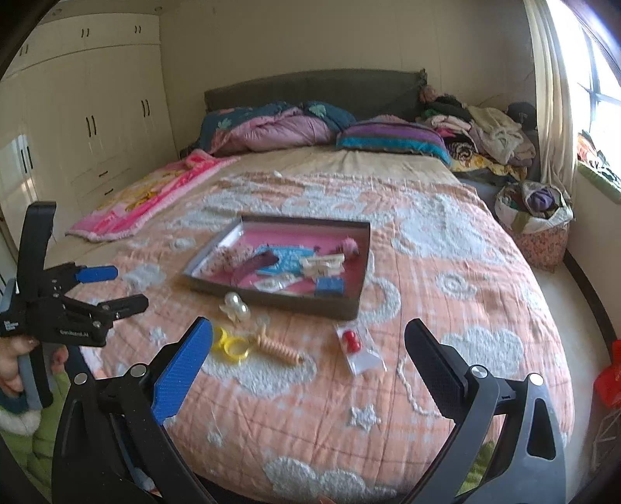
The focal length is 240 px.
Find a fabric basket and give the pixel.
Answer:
(536,221)

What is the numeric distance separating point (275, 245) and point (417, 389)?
14.63 inches

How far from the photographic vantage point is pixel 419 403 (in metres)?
0.211

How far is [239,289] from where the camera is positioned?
33.8 centimetres

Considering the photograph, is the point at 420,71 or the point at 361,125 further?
the point at 420,71

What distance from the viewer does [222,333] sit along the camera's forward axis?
30.5 cm

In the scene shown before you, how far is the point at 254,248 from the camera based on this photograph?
48.3 cm

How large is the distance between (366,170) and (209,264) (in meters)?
0.726

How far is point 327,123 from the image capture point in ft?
4.163

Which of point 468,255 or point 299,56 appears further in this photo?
point 299,56

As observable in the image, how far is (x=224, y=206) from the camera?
67.6 cm

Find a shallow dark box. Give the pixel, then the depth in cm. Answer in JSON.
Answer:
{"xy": [272, 301], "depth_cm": 33.7}

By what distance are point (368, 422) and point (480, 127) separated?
1.869 meters

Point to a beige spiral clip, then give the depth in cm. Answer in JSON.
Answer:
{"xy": [278, 348], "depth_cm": 28.4}

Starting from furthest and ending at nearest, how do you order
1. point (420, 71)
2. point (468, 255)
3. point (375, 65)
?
1. point (375, 65)
2. point (420, 71)
3. point (468, 255)

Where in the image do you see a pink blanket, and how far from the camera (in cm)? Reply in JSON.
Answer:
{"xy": [155, 198], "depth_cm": 80.2}

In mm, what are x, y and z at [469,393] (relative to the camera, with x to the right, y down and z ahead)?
(54, 47, 56)

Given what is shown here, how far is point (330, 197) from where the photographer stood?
68.0 centimetres

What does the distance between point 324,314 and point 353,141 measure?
1.107 m

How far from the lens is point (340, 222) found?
0.489 meters

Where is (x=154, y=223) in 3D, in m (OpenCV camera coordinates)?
(-0.509, -0.102, 0.665)
